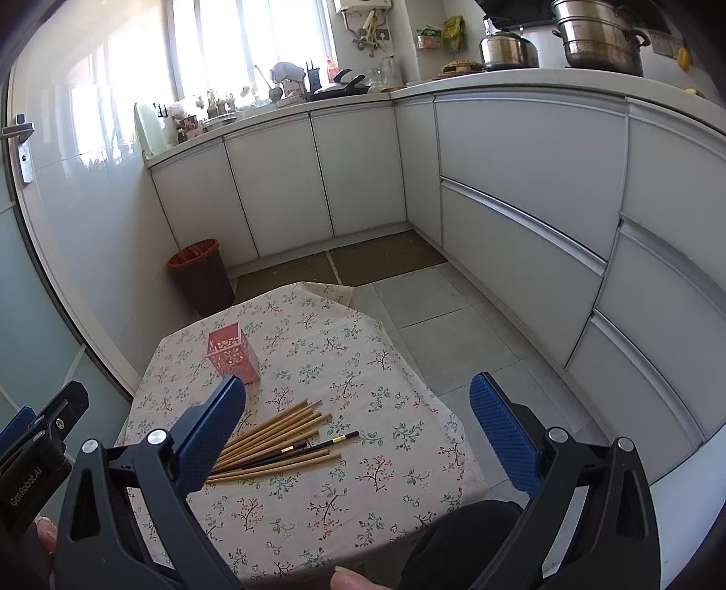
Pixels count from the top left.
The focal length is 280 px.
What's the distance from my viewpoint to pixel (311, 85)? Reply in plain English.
I'd say 136.5 cm.
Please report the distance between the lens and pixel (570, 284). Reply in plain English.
That's 51.8 cm.
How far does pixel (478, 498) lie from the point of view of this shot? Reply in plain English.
29.1 cm.
